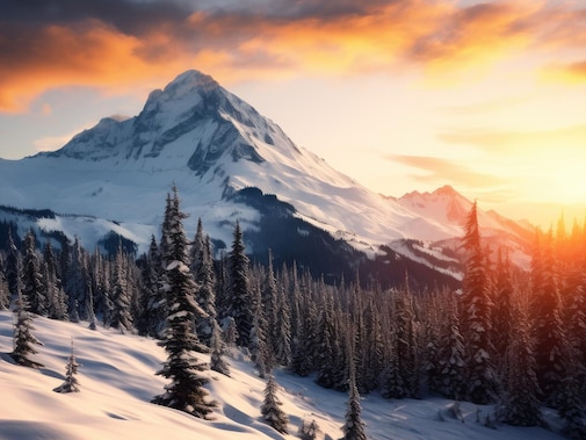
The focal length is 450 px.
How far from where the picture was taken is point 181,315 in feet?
59.0

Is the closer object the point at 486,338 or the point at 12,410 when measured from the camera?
the point at 12,410

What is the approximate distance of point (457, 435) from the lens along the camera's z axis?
30.7m

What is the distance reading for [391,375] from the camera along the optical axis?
4795 centimetres

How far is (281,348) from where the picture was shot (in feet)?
194

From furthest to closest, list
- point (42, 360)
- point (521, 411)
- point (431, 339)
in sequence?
point (431, 339) > point (521, 411) > point (42, 360)

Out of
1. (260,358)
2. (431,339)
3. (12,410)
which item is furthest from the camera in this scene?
(431,339)

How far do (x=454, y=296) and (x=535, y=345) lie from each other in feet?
28.3

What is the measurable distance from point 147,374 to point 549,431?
28404 mm

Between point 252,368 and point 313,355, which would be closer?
point 252,368

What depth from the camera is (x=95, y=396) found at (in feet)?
42.5

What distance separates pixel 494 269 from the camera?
46.6m

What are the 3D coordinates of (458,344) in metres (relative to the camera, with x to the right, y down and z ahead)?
(15.16, 11.37, 41.19)

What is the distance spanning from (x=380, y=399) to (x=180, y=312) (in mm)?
35565

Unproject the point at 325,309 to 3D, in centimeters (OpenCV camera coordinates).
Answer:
(414, 1141, 5763)

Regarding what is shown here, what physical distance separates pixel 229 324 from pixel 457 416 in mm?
24221

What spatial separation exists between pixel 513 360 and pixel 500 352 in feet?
43.2

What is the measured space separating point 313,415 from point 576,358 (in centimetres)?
2227

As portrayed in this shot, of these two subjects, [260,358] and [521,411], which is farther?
[260,358]

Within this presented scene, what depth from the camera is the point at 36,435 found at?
6.43 metres

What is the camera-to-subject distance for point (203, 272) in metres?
46.4

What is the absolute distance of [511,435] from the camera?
3081cm

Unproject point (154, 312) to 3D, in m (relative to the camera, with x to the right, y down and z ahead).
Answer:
(-14.24, 9.59, 46.78)
